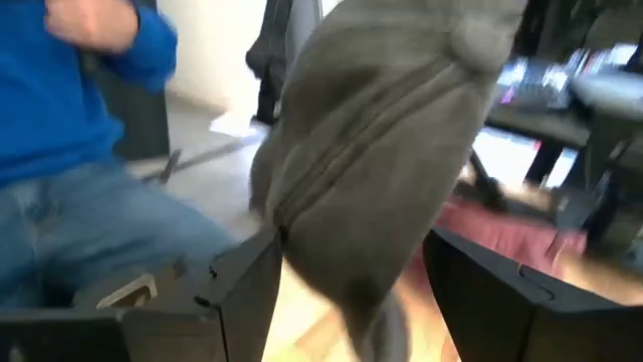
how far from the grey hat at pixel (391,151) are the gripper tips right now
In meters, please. 0.032 meters
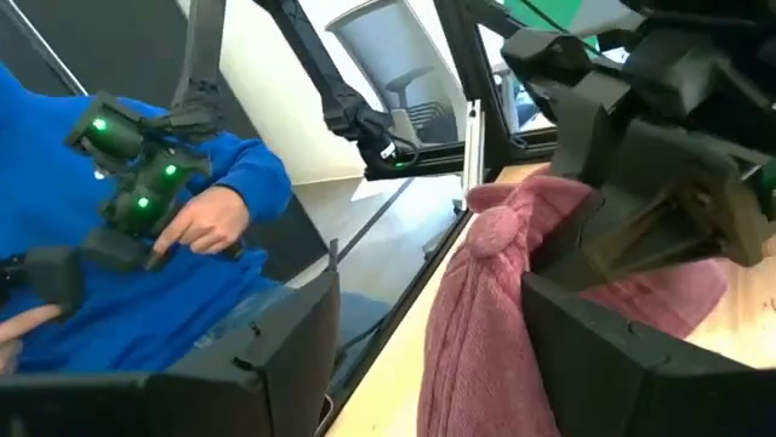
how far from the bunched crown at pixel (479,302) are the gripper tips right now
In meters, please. 0.014 meters
